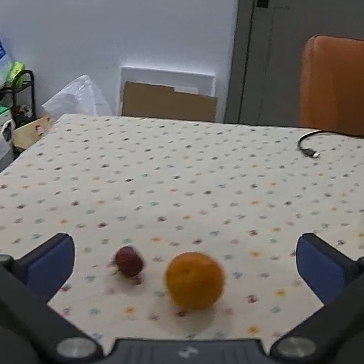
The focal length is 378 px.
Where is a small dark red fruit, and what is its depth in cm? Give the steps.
Position in the image: (128, 260)
Endpoints: (118, 249), (138, 274)
Size in the image = √((138 - 118)² + (274 - 249)²) = 32 px
True size ≈ 2.4 cm
Distance = focal length × true size / size in the image = 378 × 2.4 / 32 = 28.3 cm
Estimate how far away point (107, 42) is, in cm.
172.7
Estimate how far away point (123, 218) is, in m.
0.35
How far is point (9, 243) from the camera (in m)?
0.30
